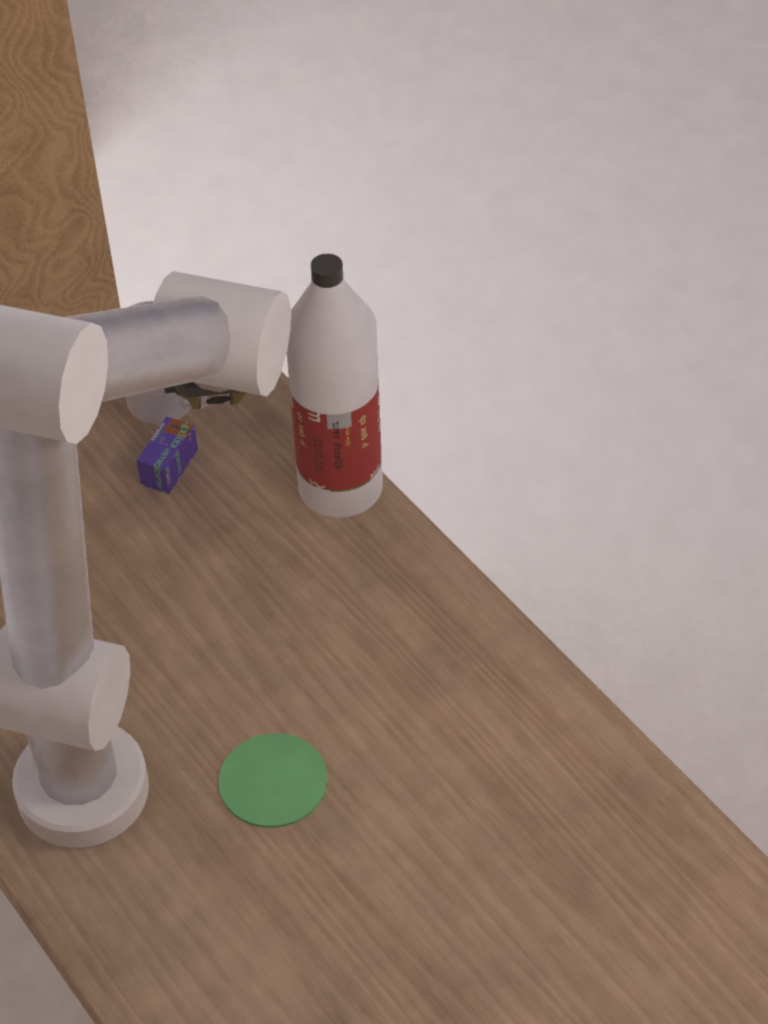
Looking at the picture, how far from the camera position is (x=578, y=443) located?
2.943 metres

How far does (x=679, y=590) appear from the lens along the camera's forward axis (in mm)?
2761

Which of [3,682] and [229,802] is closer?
[3,682]

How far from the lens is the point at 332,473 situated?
1.981 metres

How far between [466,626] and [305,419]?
0.257 meters

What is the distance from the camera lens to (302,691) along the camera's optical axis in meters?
1.894

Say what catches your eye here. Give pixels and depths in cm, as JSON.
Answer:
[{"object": "box", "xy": [167, 455], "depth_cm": 204.0}, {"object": "bottle", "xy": [335, 394], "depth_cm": 189.3}]

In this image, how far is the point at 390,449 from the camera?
294.5 cm

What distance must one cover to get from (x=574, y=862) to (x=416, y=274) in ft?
5.203

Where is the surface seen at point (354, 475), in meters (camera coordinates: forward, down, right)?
(1.988, -0.037, -0.030)

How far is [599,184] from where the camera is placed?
10.885 ft

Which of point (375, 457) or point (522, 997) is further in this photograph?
point (375, 457)

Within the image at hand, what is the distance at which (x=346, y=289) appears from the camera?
1843mm

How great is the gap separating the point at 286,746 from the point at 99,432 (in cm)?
45.9

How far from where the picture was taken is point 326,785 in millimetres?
1823

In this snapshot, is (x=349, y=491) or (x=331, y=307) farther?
(x=349, y=491)

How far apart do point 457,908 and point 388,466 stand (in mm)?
1255

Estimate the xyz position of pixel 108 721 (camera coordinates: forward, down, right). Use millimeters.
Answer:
(1695, 179, -236)
